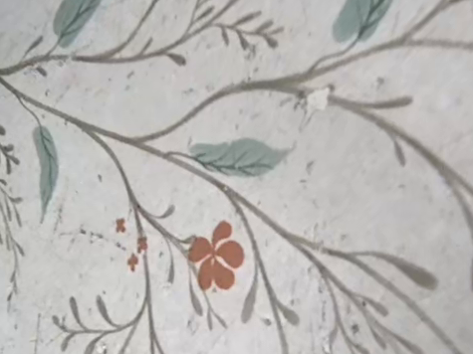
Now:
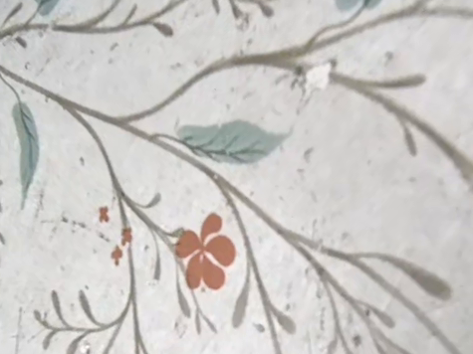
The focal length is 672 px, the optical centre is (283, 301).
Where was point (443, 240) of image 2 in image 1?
[430, 237]
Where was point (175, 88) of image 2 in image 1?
[188, 110]
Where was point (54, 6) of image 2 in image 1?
[73, 39]
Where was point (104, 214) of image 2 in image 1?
[120, 225]
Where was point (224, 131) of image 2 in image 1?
[233, 148]
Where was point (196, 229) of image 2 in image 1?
[208, 235]
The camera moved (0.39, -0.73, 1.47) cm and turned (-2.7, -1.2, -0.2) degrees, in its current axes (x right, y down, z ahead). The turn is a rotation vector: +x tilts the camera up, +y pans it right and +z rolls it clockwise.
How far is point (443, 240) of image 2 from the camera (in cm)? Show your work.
Same point in image 1: (430, 237)
Lens distortion: small
Corrected for the turn = (430, 237) rotated by (2.7, 1.2, 0.2) degrees = (446, 205)
Parallax in y = 205 − 240 = -35 px
Pixels from centre = 205 − 301 = -96 px
Depth = (focal length × move down − pixels from centre × move ahead) / parallax = (672 × (-0.73) − (-96) × 1.47) / (-35) = (-490.56 − (-141.12)) / (-35) = -349.44 / (-35) = 10.0 cm
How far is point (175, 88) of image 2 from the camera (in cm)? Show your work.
Same point in image 1: (188, 110)
Lens distortion: small, but non-square pixels can throw off triangulation
Depth by eye ≈ 14.5 cm
